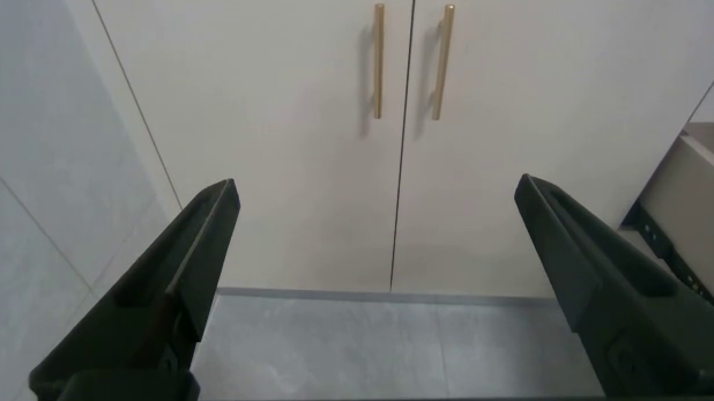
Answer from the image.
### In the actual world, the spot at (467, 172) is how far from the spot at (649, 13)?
around 29.2 centimetres

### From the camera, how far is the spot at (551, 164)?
around 58.0 centimetres

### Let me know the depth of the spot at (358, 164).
around 59.8 centimetres

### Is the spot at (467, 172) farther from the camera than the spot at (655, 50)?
yes

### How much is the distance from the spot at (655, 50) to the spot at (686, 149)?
around 16.2 centimetres

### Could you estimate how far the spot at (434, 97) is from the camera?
around 50.0 centimetres

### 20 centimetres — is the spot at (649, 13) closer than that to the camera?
no

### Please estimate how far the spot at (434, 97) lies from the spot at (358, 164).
around 16.2 centimetres

